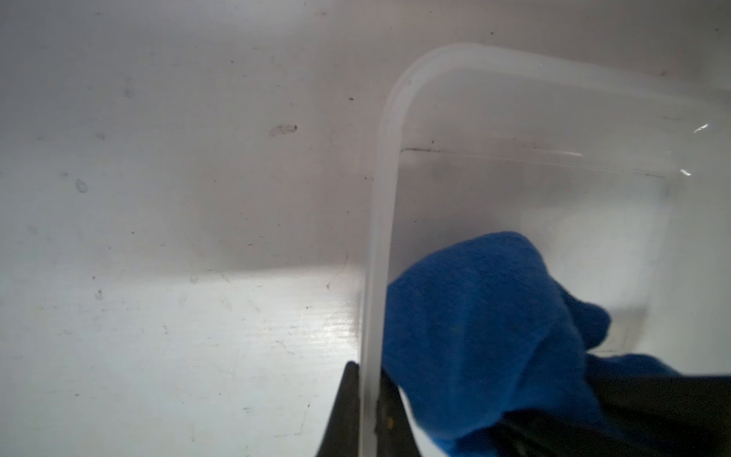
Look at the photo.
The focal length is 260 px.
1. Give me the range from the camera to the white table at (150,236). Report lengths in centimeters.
~12.3 centimetres.
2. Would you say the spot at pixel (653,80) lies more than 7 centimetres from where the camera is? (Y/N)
Y.
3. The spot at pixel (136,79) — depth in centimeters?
~11.0 centimetres.
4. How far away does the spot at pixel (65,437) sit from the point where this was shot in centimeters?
~13.6 centimetres.
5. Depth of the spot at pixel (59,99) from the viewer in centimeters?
~10.8 centimetres.
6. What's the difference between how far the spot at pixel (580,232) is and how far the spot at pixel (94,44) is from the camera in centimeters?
~3.7 centimetres.
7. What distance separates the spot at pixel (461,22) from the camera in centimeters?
~12.2 centimetres.
